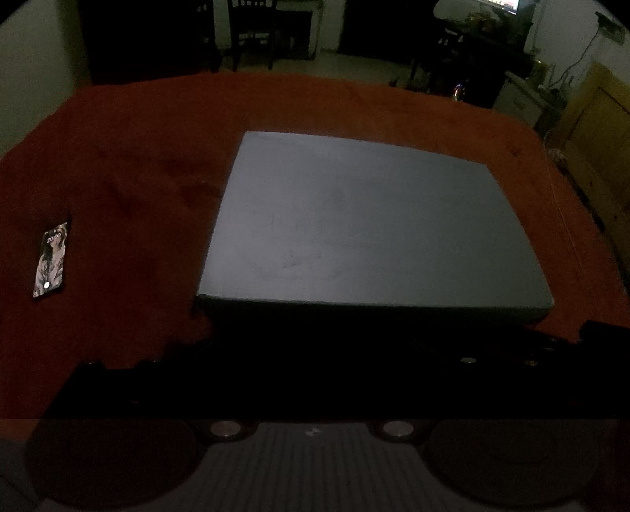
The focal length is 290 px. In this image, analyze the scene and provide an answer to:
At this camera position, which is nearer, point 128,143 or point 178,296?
point 178,296

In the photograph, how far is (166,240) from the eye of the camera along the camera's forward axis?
408 mm

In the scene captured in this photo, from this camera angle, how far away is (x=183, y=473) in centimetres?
4.4

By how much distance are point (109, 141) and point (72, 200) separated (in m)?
0.208

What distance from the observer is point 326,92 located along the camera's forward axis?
2.419 feet

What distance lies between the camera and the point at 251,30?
1942 mm

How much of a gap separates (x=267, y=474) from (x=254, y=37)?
9.973 ft

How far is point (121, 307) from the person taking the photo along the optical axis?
0.342 m

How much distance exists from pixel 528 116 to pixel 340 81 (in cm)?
83.4

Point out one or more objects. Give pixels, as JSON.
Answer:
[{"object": "phone", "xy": [50, 260]}]

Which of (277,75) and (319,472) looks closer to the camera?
(319,472)

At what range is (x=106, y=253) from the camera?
0.384 metres

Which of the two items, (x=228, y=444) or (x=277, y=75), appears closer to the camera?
(x=228, y=444)

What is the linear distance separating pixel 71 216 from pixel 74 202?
0.126 feet

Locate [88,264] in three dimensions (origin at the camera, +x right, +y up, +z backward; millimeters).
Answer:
(-352, 12, -369)

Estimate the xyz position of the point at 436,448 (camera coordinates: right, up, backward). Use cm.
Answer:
(2.6, -3.7, -5.1)

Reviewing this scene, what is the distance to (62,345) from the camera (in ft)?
0.967

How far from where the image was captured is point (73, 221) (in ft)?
1.340
